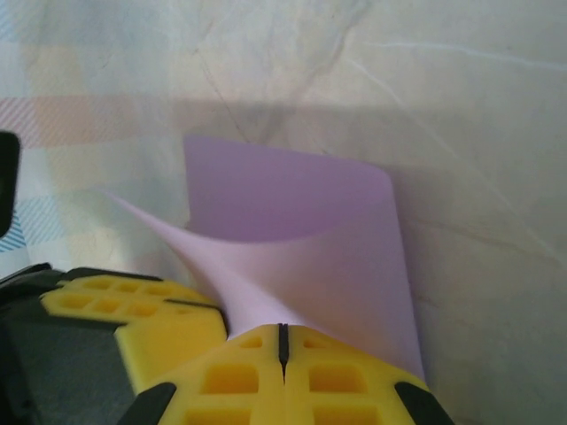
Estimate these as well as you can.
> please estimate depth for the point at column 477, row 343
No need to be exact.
7 cm.
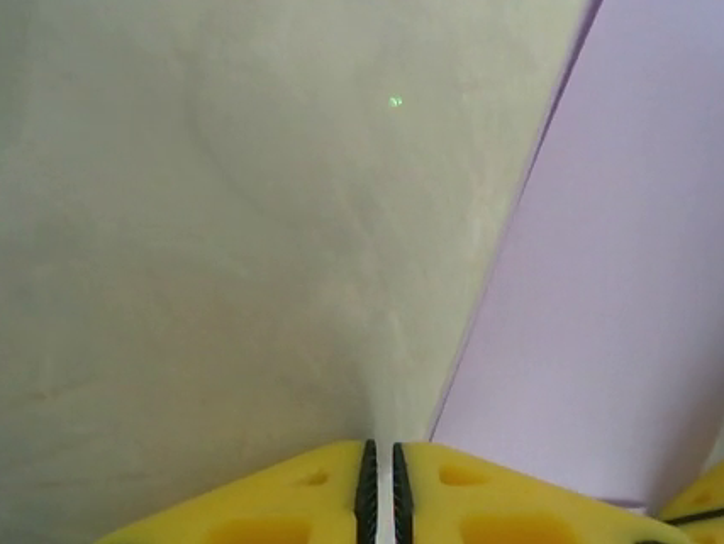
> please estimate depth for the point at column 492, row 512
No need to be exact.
7 cm.
